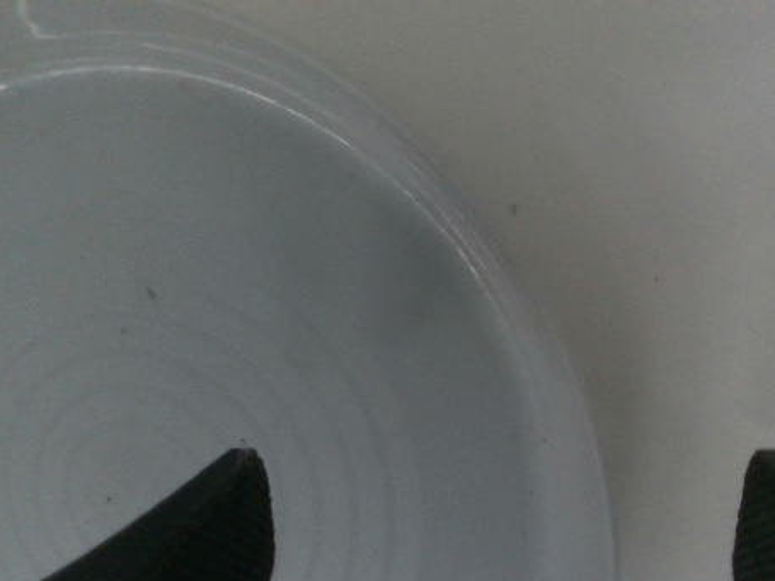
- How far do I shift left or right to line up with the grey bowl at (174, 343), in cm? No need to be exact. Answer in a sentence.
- In the left-right direction, the grey bowl at (174, 343) is displaced from the claw by 6 cm to the left.
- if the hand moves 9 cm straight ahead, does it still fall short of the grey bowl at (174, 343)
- nope
